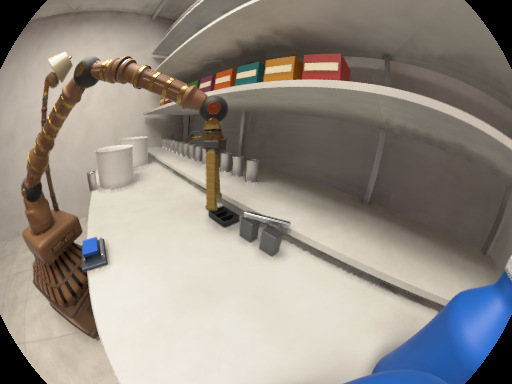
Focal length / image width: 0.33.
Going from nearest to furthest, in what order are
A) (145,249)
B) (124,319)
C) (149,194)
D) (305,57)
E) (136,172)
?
(124,319) → (145,249) → (305,57) → (149,194) → (136,172)

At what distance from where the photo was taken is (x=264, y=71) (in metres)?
0.816

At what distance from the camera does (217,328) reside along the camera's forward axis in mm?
283

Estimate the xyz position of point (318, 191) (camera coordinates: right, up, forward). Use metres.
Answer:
(0.391, 0.003, 1.023)

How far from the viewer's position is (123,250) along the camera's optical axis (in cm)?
43.0

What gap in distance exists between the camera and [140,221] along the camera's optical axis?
604 mm

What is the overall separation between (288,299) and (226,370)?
24.1cm

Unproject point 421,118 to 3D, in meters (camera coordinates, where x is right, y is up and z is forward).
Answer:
(0.519, 0.231, 0.320)

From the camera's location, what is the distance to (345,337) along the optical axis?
259mm

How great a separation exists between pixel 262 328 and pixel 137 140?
167.3cm

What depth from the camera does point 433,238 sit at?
53.9 cm

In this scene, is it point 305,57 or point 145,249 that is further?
point 305,57

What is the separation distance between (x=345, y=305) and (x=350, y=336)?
0.101 metres

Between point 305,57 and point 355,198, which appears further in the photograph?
point 355,198

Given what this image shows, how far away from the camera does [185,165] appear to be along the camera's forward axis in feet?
4.128

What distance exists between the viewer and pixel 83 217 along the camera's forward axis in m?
1.538

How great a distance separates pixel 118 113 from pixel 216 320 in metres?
2.537

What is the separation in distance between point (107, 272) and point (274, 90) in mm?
825

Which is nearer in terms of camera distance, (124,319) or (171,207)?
(124,319)

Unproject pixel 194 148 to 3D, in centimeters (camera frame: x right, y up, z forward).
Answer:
(-56.6, 40.0, 147.2)

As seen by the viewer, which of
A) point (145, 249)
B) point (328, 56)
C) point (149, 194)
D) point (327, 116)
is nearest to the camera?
point (145, 249)

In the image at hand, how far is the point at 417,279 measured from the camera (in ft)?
1.051

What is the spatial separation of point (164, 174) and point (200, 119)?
4.514 feet
